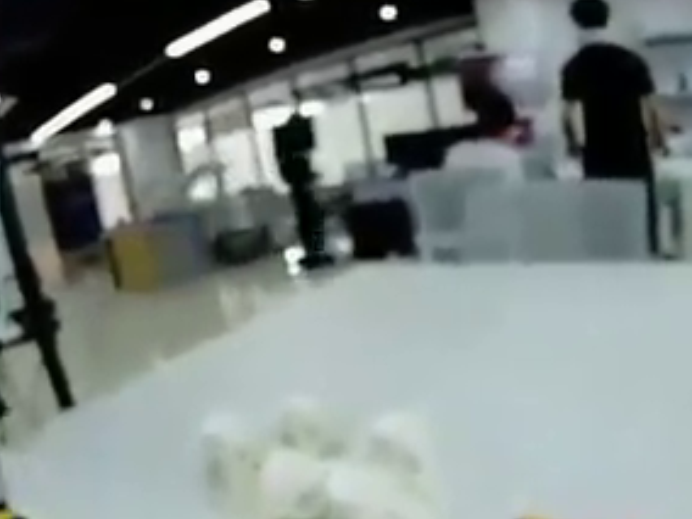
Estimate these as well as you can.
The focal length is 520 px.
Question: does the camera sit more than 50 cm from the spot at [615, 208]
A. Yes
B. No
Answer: A

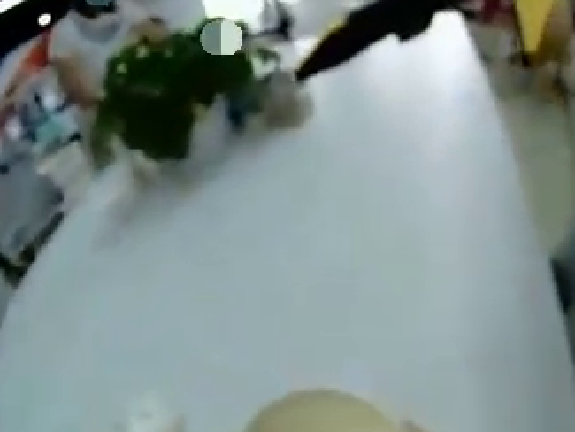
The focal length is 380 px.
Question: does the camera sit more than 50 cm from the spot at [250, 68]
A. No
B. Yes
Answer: B

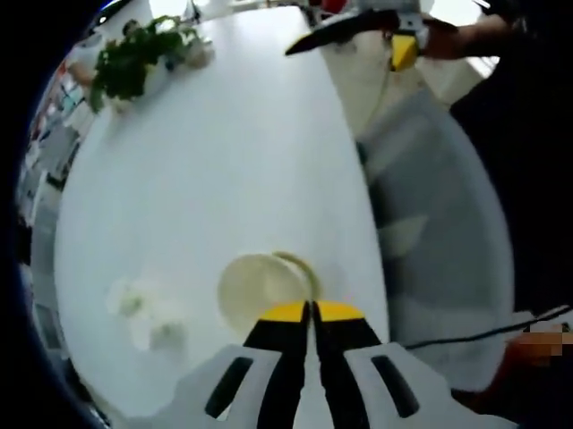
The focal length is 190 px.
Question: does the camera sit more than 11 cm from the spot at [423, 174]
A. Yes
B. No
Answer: A

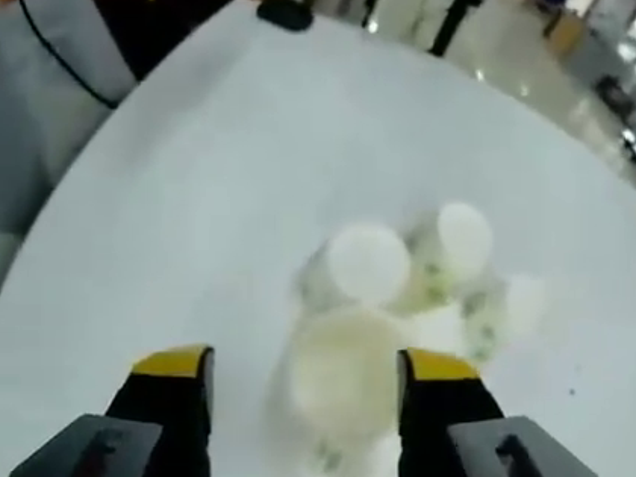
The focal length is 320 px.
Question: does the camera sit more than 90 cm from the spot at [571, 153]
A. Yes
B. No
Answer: B

